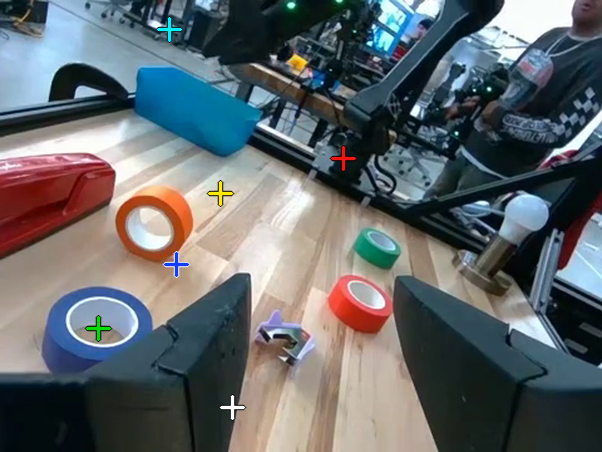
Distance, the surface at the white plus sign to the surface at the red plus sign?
68.5 cm
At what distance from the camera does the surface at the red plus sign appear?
74.5 cm
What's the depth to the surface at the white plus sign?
8.5 cm
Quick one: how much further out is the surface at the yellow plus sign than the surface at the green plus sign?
26.3 cm
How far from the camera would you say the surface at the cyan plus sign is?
469.4 cm
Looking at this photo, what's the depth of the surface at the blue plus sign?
37.1 cm
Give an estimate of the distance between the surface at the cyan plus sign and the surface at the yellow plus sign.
494.4 cm
